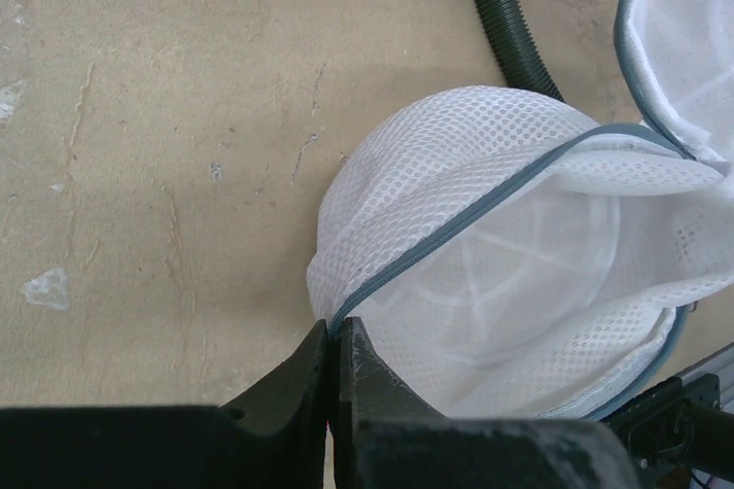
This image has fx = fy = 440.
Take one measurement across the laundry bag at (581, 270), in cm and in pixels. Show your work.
Real size: about 13.8 cm
Edge pixels: (493, 88), (638, 388)
Apparent size = sqrt((638 - 493)^2 + (388 - 88)^2) = 333 px
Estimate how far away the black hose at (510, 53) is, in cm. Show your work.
Real size: about 2.7 cm
Edge pixels: (496, 60), (533, 43)
Apparent size = sqrt((533 - 496)^2 + (60 - 43)^2) = 41 px
Distance = focal length * real size / apparent size = 440 * 2.7 / 41 = 29.0 cm
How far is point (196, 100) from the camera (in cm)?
20.5
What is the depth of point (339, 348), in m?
0.12
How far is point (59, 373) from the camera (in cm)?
18.0
